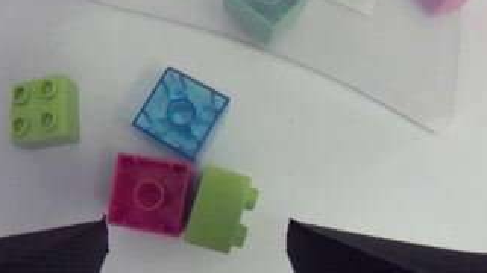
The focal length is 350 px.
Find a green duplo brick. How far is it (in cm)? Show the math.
Position in the image: (226, 194)
Edges: (211, 247), (233, 173)
Span in pixels = √((233 − 211)² + (247 − 173)²) = 77 px
True span ≈ 3.0 cm
Depth = focal length × true span / span in pixels = 350 × 3.0 / 77 = 13.6 cm
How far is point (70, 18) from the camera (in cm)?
18.5
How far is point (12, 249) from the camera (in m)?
0.062
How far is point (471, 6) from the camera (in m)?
0.177
